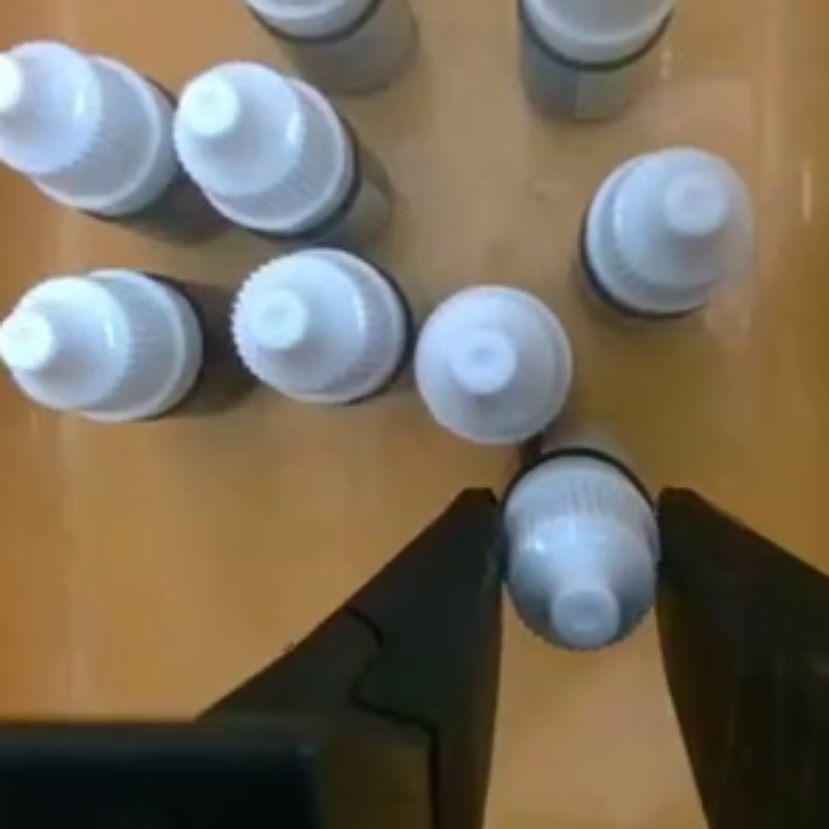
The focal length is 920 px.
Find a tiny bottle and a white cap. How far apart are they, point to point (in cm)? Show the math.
Tiny bottle: at (74, 114), depth: about 9.6 cm
White cap: at (494, 353), depth: about 8.9 cm
Offset across the image: about 5.1 cm
Depth offset = 9.6 - 8.9 = 0.7 cm
Total distance = sqrt(offset across the image^2 + depth offset^2) = sqrt(5.1^2 + 0.7^2) = 5.1 cm
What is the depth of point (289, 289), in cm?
9.1
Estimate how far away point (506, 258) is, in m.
0.129
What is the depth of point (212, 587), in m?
0.134
